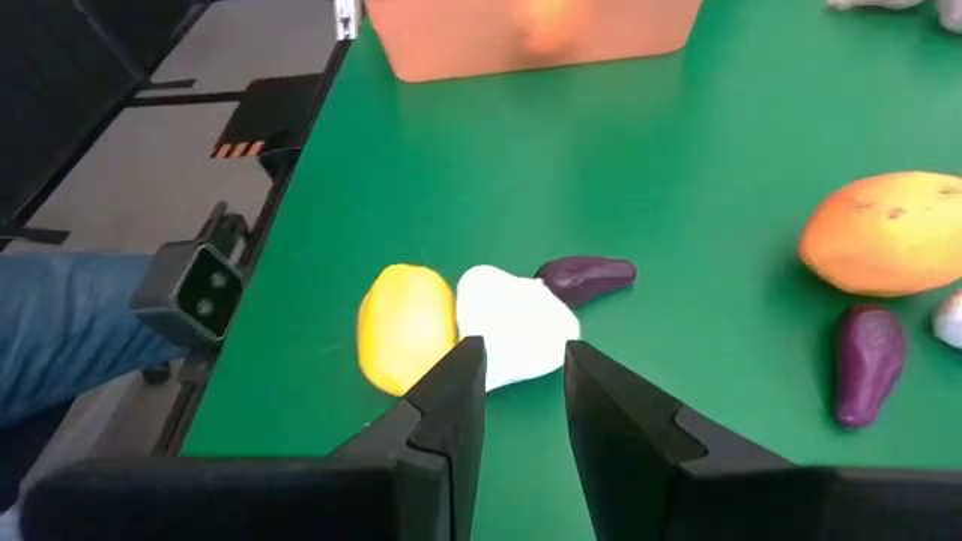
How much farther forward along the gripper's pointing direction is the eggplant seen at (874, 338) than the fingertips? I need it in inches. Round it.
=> Around 4 inches.
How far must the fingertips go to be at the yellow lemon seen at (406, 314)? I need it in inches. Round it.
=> Around 5 inches.
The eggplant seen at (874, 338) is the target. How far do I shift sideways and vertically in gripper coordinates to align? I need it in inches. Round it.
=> 6 inches right, 2 inches down.
